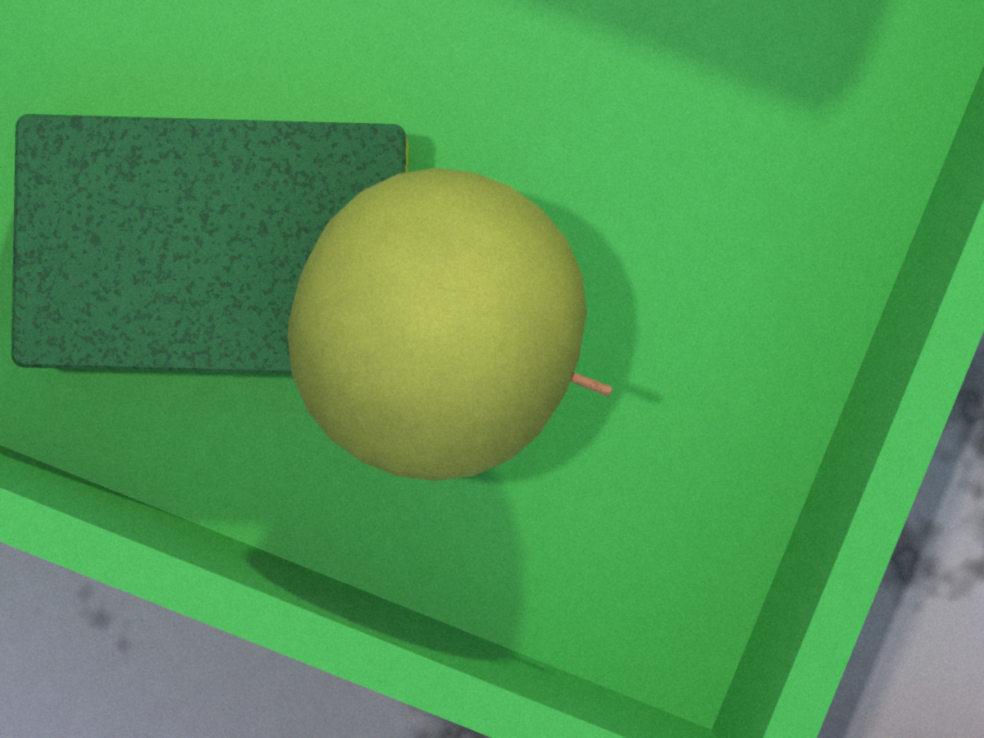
Query: dist the spot at <478, 573> to the sponge at pixel <175, 235>?
Result: 12.7 centimetres
Query: distance camera the sponge at pixel <175, 235>
Result: 61.3 centimetres
Query: How far back from the lens is the spot at <156, 74>?
Result: 65.1 centimetres
Query: Report the depth value at the spot at <955, 560>.
Result: 66.3 centimetres
Query: How far away from the viewer does the spot at <478, 573> sit?
Result: 65.7 centimetres
